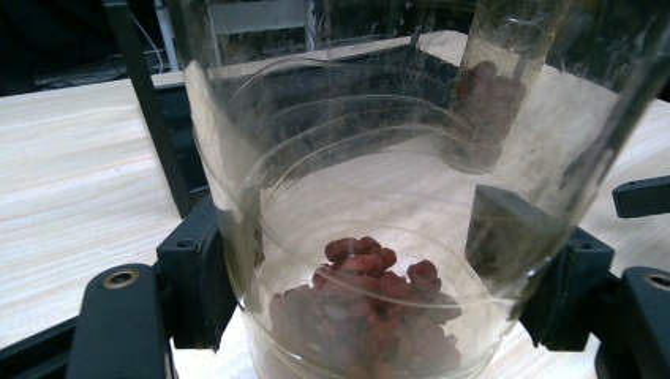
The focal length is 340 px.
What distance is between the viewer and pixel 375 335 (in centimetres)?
6.6

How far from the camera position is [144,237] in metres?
0.226

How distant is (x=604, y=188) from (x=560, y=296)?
0.947 feet

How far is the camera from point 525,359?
175 millimetres

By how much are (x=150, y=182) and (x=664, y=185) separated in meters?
0.355

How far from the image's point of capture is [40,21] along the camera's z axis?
1680 mm

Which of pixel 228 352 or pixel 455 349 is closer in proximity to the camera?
pixel 455 349

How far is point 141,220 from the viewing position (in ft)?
0.780

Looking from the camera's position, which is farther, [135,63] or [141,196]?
[141,196]

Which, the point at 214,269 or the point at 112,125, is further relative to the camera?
the point at 112,125

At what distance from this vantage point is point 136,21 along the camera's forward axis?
6.056 ft

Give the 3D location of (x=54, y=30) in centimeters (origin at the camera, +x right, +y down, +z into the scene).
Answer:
(-142.3, -80.7, 173.1)

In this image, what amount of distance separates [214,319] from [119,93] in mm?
413

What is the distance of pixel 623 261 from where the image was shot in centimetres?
23.0

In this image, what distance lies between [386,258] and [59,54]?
239.2 cm

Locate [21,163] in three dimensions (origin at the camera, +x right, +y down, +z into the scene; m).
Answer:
(-0.260, -0.021, 0.283)

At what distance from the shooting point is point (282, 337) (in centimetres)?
7.5
